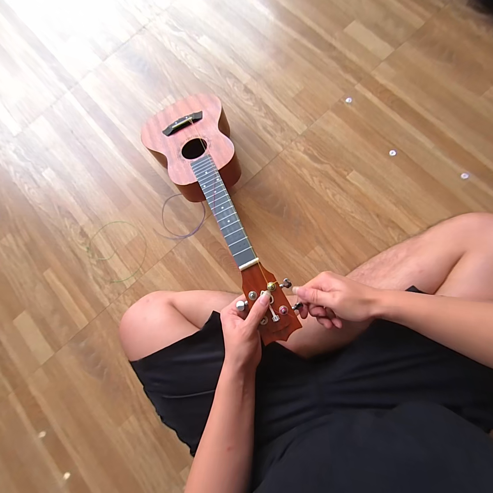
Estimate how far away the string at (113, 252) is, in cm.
60.6
